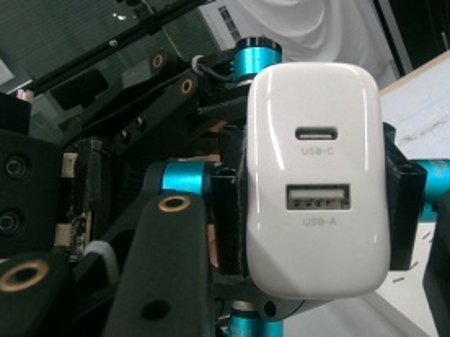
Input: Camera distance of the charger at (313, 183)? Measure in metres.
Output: 0.082
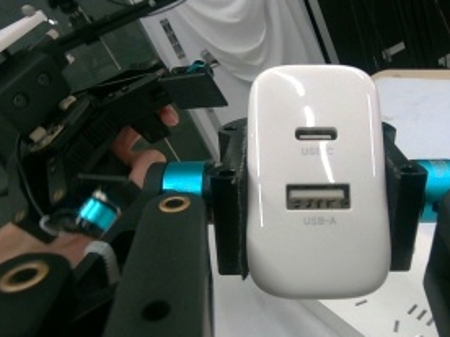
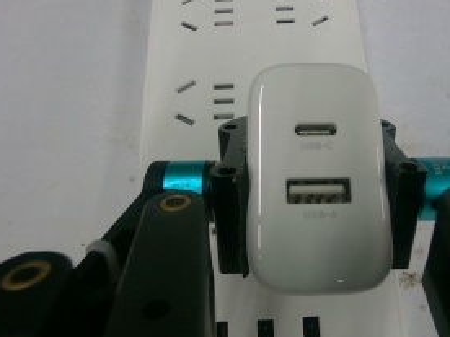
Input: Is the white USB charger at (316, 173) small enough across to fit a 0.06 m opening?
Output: Yep
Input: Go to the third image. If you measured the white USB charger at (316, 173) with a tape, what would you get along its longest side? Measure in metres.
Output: 0.058
